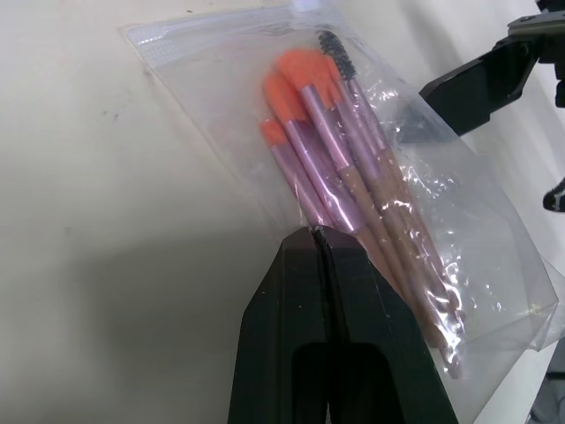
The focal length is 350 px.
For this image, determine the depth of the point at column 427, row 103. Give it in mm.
Roughly 147 mm from the viewpoint.
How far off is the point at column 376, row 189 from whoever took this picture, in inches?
Around 4.5 in.
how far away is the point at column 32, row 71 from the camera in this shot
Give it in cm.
Looks like 7.7 cm.
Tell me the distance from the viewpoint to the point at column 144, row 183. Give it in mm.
That's 83 mm.
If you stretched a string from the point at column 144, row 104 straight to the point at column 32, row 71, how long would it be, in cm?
They're about 2.4 cm apart.
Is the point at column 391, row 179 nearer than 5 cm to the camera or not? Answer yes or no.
no
